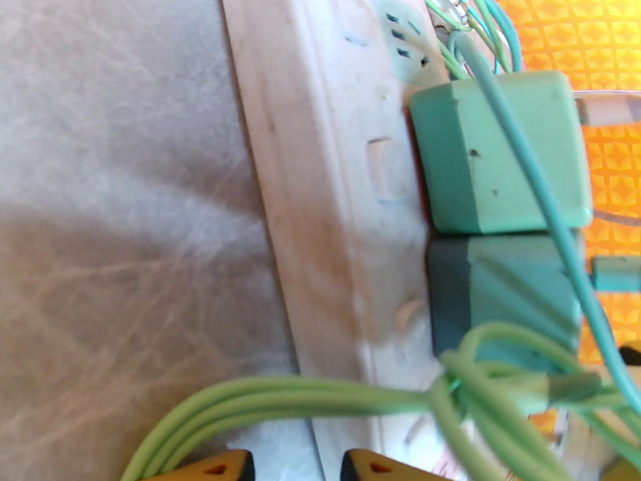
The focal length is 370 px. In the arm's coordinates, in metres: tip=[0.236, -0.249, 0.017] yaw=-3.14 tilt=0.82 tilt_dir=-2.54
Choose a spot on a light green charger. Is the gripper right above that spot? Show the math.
Light green charger: pixel (499, 151)
Spot straight below the gripper: (252, 434)
Error right in the image ≈ 0.034 m
Error up in the image ≈ 0.078 m
Image right, in the arm's axes = (cos(yaw), sin(yaw)) = (cos(-3.14), sin(-3.14)) = (-1.000, -0.002)
Image up, in the arm's axes = (-sin(yaw), cos(yaw)) = (0.002, -1.000)
Move = error right × image right + error up × image up = 0.034 × (-1.000, -0.002) + 0.078 × (0.002, -1.000) = (-0.034, -0.078) m
Target = tip + move = (0.236, -0.249) + (-0.034, -0.078) = (0.202, -0.327) m
Distance to move = √((-0.034)² + (-0.078)²) = 0.085 m
Lined up (within 0.02 m)? 0.085 ≥ 0.02, so no
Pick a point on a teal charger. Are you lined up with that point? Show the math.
Teal charger: pixel (504, 304)
Spot straight below the gripper: (252, 434)
Error right in the image ≈ 0.042 m
Error up in the image ≈ 0.038 m
Image right, in the arm's axes = (cos(yaw), sin(yaw)) = (cos(-3.14), sin(-3.14)) = (-1.000, -0.002)
Image up, in the arm's axes = (-sin(yaw), cos(yaw)) = (0.002, -1.000)
Move = error right × image right + error up × image up = 0.042 × (-1.000, -0.002) + 0.038 × (0.002, -1.000) = (-0.042, -0.038) m
Target = tip + move = (0.236, -0.249) + (-0.042, -0.038) = (0.194, -0.287) m
Distance to move = √((-0.042)² + (-0.038)²) = 0.057 m
Lined up (within 0.02 m)? 0.057 ≥ 0.02, so no
